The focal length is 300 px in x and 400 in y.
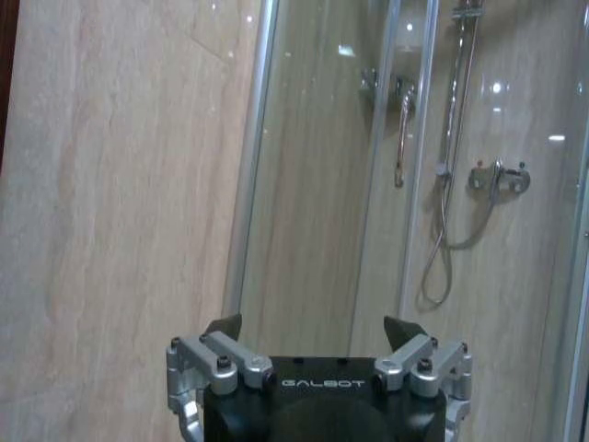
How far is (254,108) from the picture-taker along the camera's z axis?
859 millimetres

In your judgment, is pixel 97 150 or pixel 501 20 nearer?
pixel 97 150

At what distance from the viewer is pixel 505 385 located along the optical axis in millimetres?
1137

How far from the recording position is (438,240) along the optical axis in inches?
51.73

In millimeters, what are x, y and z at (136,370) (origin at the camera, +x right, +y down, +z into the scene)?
(-361, 247, 687)

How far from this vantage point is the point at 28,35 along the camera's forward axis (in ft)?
1.641

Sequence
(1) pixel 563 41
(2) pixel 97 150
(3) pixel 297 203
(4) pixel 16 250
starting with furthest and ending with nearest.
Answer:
(1) pixel 563 41 > (3) pixel 297 203 > (2) pixel 97 150 > (4) pixel 16 250

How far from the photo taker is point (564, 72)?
114.3 cm

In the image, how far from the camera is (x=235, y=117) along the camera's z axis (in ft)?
2.739

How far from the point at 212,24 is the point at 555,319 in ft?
4.412

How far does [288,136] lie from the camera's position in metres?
0.805

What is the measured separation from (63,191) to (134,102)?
0.187 m

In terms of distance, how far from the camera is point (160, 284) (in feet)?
2.334

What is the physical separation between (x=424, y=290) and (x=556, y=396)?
0.502 m

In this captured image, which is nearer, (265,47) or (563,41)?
(265,47)

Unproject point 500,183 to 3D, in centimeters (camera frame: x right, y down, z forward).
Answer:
(81.5, -12.5, 120.0)

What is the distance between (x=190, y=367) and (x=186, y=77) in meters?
0.663

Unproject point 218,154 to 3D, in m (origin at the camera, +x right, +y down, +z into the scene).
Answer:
(-0.206, -0.141, 0.804)

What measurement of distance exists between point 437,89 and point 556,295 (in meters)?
0.756

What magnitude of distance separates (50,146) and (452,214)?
134.1cm

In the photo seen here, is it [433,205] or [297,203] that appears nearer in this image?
[297,203]

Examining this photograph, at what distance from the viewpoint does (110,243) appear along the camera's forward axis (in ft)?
2.039

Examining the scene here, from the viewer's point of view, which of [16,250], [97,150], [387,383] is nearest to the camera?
[387,383]
